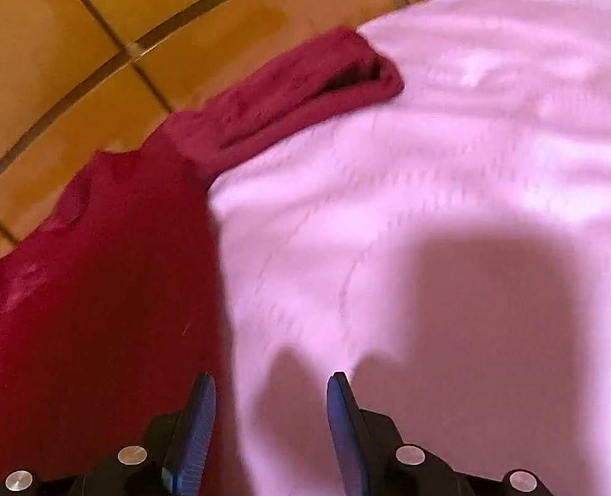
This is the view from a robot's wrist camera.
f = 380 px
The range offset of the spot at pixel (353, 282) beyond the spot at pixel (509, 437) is 2.9 inches.
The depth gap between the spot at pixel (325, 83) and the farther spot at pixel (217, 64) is 7.4 inches.
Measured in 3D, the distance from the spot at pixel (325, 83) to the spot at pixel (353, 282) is 8.1 inches.
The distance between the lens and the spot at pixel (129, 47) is 17.5 inches.
